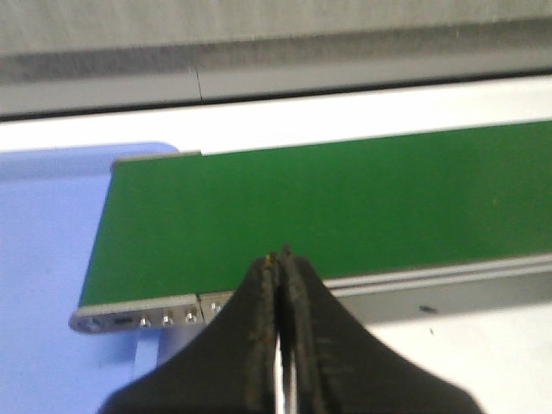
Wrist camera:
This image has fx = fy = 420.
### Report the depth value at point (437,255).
29.3 cm

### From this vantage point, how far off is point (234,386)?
6.1 cm

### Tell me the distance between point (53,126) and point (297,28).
33.1 cm

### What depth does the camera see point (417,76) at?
57.5 cm

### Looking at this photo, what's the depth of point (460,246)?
29.8 cm

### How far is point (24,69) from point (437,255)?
49.6 cm

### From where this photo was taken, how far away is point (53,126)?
54.3 cm

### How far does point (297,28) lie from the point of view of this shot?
52.3 cm

